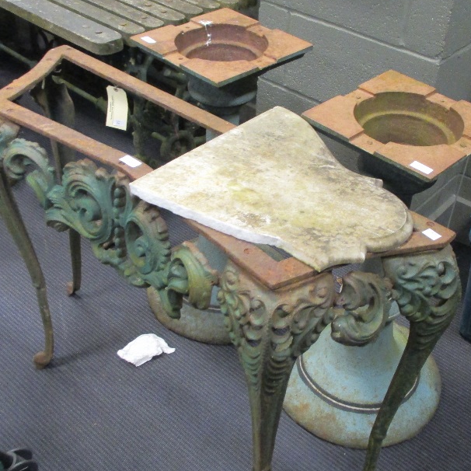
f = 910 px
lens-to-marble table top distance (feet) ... 4.9
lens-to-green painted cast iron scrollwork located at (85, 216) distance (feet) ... 5.5
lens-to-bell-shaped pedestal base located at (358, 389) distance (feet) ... 6.7
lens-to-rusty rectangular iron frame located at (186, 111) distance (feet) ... 5.9
